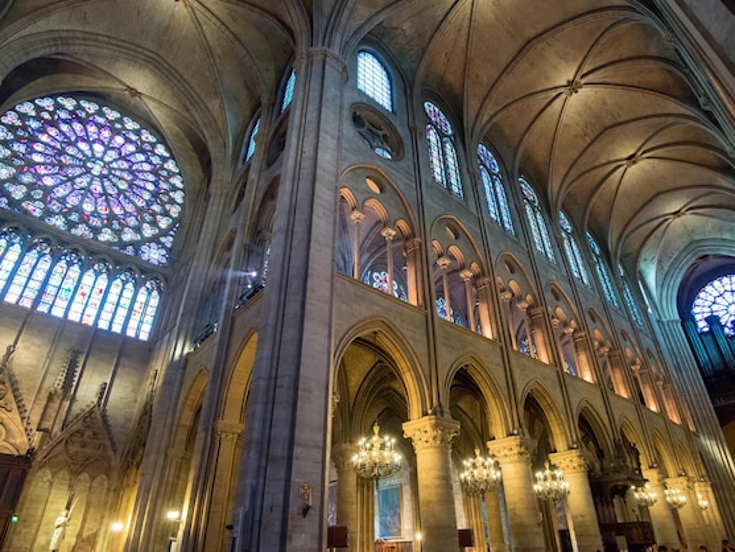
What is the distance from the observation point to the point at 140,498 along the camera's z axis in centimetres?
1140

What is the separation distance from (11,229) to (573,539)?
1940cm

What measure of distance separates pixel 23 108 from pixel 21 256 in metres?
6.19

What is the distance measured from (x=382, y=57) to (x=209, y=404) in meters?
12.5

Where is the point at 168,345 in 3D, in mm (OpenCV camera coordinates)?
(-6218, 2165, 14679)

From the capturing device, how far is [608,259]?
77.8 ft

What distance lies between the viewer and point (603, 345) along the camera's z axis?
18.1 metres

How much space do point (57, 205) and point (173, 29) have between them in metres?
7.41

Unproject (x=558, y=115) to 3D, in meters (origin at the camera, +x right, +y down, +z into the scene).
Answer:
(7.92, -6.63, 19.05)

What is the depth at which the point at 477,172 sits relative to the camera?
16714 mm

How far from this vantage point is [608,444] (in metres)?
14.5

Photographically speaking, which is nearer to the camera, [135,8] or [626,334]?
[135,8]

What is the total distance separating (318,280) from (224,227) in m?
7.97

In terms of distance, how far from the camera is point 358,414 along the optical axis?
566 inches

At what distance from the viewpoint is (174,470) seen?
11.7m

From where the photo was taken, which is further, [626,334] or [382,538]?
[626,334]

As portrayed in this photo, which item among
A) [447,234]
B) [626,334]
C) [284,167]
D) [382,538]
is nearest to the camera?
[284,167]

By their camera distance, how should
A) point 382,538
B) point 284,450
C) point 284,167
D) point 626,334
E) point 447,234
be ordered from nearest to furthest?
point 284,450, point 284,167, point 447,234, point 382,538, point 626,334

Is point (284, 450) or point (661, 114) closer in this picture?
point (284, 450)

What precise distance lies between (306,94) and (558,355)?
1053 cm

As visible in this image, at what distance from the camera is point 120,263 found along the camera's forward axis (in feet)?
57.3

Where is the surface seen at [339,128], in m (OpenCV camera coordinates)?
(-0.67, -3.59, 11.38)

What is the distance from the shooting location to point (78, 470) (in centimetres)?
1395
